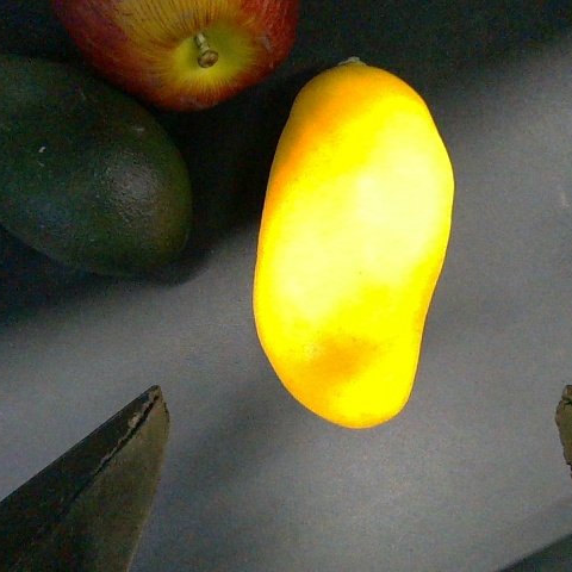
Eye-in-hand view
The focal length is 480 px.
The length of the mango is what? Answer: Around 11.2 cm long.
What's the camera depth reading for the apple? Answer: 14.0 cm, roughly.
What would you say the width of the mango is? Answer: My estimate is 5.9 cm.
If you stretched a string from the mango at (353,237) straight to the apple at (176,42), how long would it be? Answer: About 7.8 cm.
